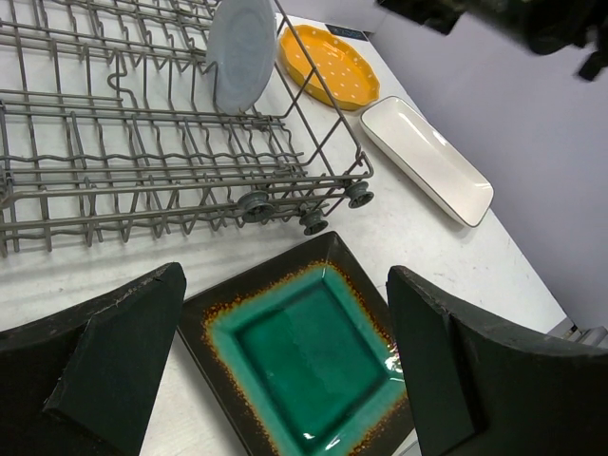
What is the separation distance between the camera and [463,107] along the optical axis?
72.5 cm

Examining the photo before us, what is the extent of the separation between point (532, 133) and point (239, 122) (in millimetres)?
507

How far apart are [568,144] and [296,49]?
47.7 centimetres

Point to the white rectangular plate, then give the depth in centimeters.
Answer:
(427, 157), 65.1 centimeters

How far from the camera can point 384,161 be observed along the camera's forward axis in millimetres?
595

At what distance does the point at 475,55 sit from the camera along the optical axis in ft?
2.270

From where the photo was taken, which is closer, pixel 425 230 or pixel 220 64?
pixel 220 64

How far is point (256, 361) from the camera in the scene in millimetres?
325

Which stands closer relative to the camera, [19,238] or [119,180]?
[19,238]

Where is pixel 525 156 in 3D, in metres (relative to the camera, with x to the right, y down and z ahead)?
(0.405, -0.133, 0.654)

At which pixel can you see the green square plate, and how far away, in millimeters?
(309, 361), 350 millimeters

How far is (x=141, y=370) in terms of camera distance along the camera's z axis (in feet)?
0.369

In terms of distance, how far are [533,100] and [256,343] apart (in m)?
0.622

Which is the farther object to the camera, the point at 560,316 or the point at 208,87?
the point at 560,316

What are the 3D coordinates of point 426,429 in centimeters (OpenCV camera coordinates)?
(3.7, 5.6, 10.5)

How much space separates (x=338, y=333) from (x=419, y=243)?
0.219 meters

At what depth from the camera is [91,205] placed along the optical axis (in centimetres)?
32.9

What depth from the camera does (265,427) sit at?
29.7cm

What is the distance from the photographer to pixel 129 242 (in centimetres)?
34.3
